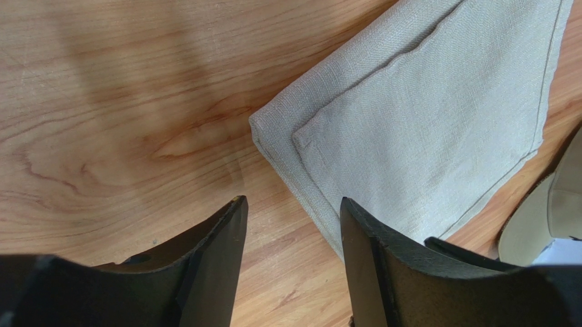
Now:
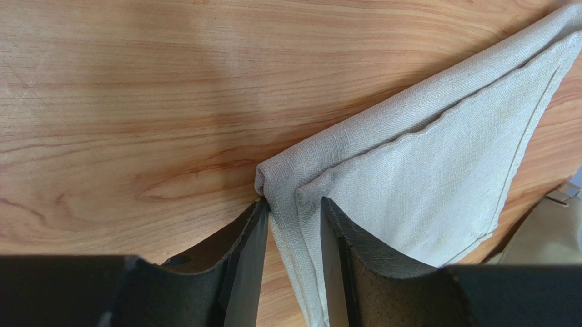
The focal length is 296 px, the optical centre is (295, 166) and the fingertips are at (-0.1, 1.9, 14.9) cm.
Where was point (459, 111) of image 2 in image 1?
[458, 18]
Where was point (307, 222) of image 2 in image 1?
[314, 165]
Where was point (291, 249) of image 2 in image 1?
[305, 195]
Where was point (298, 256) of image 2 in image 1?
[314, 201]
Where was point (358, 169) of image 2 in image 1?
[356, 103]
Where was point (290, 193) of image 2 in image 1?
[287, 139]
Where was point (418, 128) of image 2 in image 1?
[411, 47]
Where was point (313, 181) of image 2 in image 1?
[307, 123]
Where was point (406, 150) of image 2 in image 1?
[407, 75]
